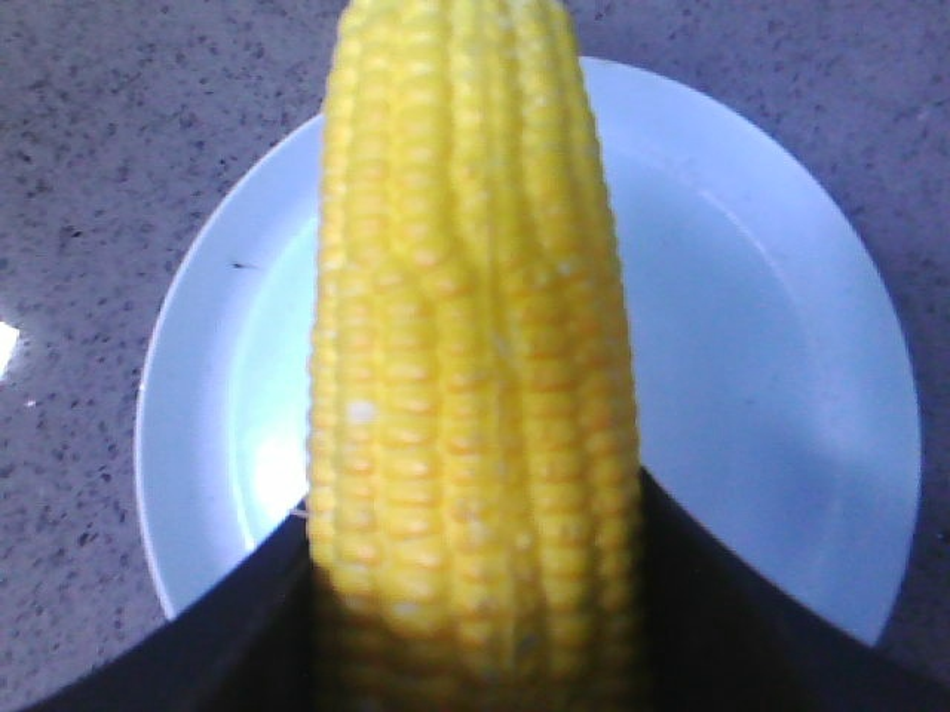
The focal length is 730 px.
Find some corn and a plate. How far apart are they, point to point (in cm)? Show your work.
Corn: at (475, 325), depth ≈ 8.4 cm
Plate: at (759, 341), depth ≈ 18.1 cm
Gap in the image plane ≈ 7.1 cm
Depth gap = 18.1 − 8.4 = 9.7 cm
Straight-line distance = √(gap in the image plane² + depth gap²) = √(7.1² + 9.7²) = 12.0 cm
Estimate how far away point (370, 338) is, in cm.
8.6
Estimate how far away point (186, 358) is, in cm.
19.6
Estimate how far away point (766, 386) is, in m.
0.18
